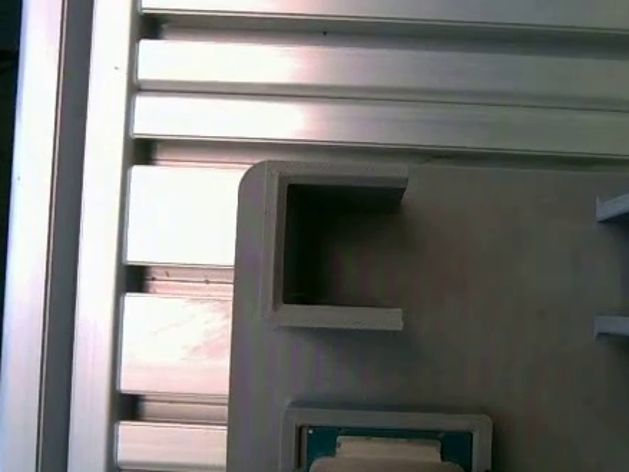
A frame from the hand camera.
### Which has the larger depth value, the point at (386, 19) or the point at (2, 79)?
the point at (2, 79)

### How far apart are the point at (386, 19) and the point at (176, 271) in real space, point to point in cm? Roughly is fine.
about 10 centimeters

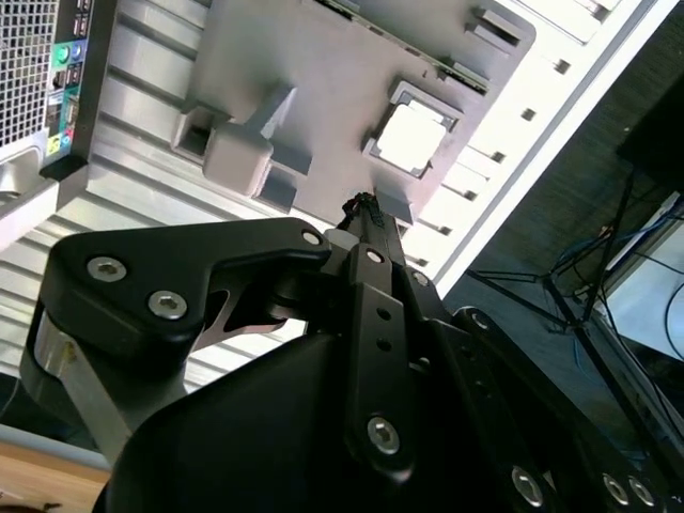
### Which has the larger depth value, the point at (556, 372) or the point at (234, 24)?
the point at (556, 372)

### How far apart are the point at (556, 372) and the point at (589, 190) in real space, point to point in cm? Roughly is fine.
about 75 centimeters

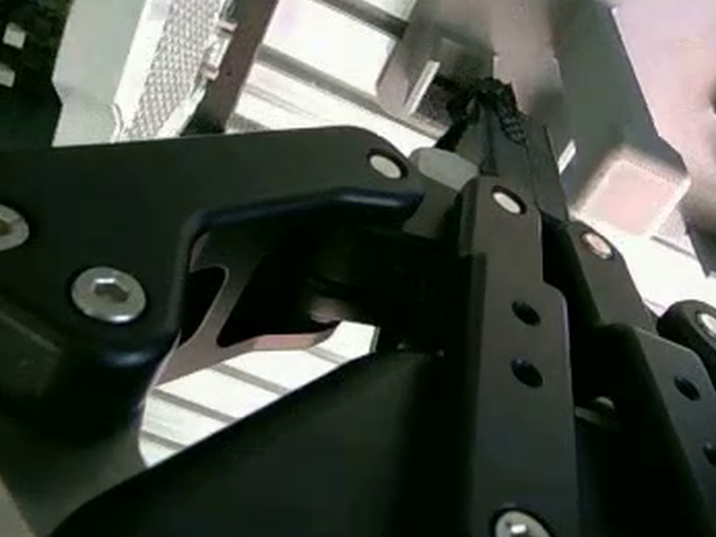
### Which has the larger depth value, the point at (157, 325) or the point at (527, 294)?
the point at (527, 294)

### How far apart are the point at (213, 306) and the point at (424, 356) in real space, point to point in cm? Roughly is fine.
about 3 centimeters

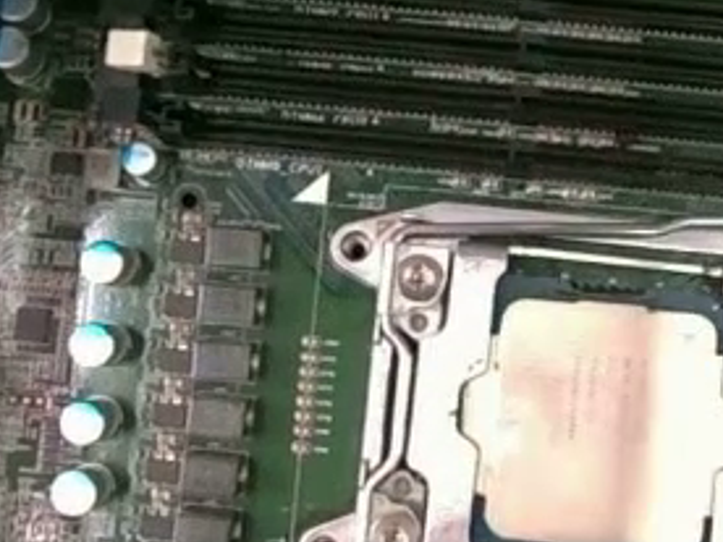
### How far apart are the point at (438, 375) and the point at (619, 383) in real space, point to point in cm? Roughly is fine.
about 3 centimeters

